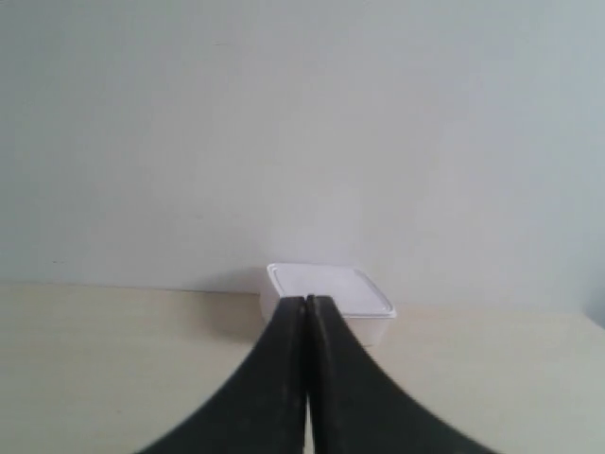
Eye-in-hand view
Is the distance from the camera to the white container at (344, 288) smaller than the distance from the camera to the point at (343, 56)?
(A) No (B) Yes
A
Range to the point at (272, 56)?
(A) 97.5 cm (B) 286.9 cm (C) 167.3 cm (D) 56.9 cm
D
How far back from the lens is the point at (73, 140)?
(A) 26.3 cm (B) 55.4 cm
B
